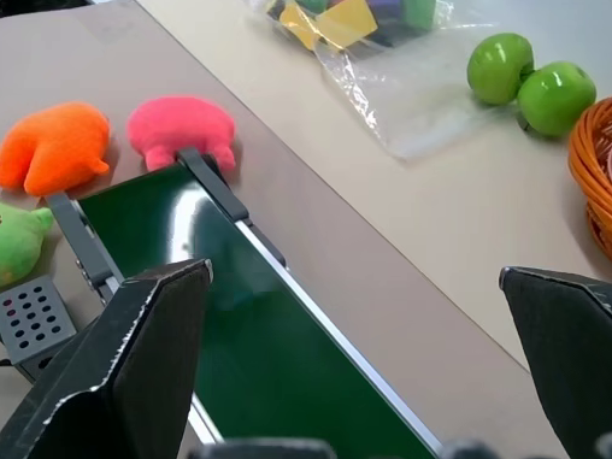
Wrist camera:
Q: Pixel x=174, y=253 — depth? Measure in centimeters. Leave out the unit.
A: 30.5
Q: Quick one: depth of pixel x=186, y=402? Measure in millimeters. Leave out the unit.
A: 86
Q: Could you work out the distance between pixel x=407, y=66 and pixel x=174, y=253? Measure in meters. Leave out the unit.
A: 0.391
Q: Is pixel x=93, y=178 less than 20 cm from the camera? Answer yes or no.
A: No
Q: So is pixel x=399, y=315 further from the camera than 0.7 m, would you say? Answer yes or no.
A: No
